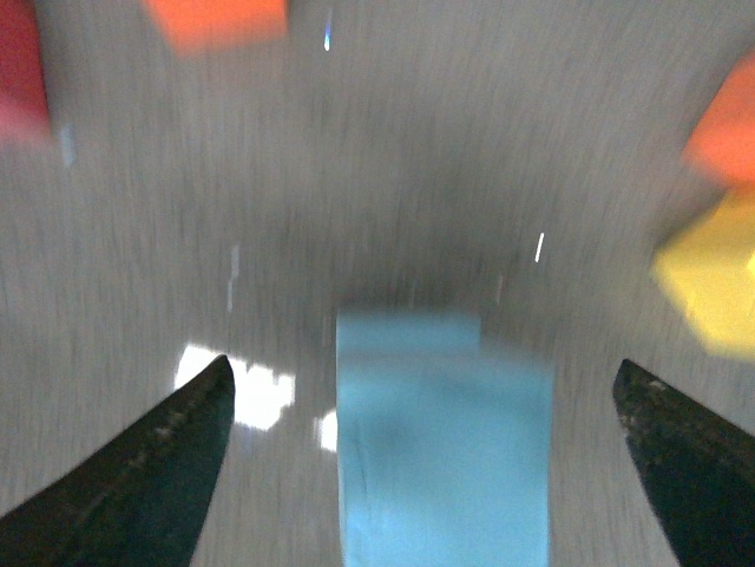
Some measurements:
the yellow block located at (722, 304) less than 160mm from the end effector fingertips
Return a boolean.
false
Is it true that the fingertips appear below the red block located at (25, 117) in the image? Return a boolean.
True.
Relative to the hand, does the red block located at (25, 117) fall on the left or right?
The red block located at (25, 117) lies to the gripper's left.
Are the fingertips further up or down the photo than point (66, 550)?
In the photo, the fingertips appear further up.
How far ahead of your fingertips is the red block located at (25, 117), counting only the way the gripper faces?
To be level with the red block located at (25, 117), the gripper must still advance 150mm.
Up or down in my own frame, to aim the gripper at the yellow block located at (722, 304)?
For pointing at the yellow block located at (722, 304), the required vertical shift in the gripper's own frame is down.
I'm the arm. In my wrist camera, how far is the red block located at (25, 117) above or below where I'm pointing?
The up/down move of the end effector in its own frame that lines it up with the red block located at (25, 117) is 28mm up.
